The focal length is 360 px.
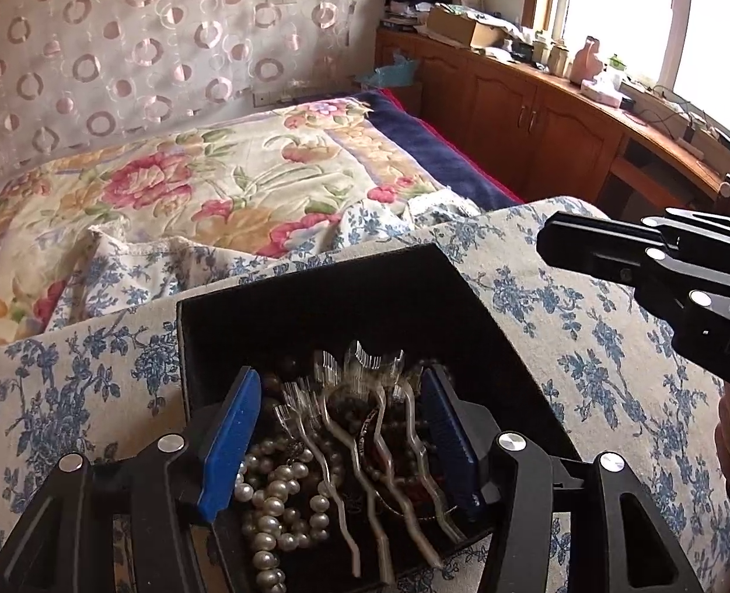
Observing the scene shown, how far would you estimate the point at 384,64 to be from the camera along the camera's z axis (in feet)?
5.80

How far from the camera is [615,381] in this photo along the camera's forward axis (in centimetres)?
19.6

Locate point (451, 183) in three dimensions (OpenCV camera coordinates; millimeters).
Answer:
(229, -291, 885)

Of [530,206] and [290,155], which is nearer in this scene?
[530,206]

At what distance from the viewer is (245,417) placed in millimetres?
98

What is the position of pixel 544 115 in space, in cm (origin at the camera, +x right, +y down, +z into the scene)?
(70.0, -67.8, 112.4)

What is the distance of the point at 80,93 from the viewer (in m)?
1.11

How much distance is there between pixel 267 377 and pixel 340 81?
2065 mm

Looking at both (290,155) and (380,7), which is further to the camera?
(380,7)

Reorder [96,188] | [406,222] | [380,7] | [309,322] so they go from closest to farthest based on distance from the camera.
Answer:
[309,322]
[406,222]
[96,188]
[380,7]

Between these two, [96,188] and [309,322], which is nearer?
[309,322]

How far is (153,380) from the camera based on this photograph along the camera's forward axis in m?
0.17

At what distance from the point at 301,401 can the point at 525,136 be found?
145.5 centimetres

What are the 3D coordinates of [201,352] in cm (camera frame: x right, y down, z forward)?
(-7.2, 2.5, 14.7)

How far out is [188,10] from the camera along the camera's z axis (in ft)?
3.76

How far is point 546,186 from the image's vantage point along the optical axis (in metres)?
1.25

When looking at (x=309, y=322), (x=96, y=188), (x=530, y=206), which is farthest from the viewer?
(x=96, y=188)

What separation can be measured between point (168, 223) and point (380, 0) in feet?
6.02

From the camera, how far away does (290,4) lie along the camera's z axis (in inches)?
53.48

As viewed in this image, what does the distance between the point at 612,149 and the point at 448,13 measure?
0.99 m

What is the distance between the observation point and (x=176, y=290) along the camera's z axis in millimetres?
553

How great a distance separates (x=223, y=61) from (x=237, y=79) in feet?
0.45

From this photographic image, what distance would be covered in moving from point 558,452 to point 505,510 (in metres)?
0.08
